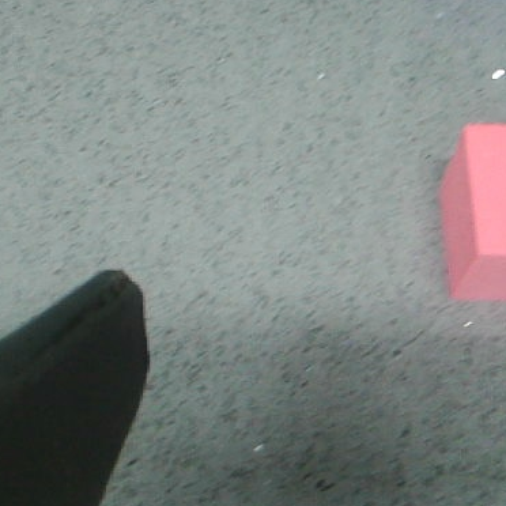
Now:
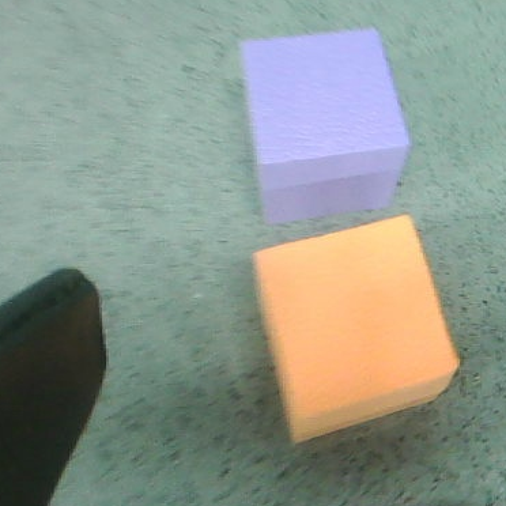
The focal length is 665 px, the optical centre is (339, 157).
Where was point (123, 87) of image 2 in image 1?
out of view
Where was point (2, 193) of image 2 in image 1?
out of view
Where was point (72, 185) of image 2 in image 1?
out of view
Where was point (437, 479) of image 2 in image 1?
out of view
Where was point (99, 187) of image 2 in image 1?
out of view
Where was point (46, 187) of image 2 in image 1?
out of view
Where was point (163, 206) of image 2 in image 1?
out of view
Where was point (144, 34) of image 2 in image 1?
out of view
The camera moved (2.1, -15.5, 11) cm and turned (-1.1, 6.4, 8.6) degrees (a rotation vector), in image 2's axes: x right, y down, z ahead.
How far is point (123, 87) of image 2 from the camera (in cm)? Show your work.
In image 1: out of view, so can't triangulate
Depth ≈ 34.3 cm
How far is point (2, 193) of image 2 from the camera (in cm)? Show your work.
In image 1: out of view, so can't triangulate
Depth ≈ 30.9 cm
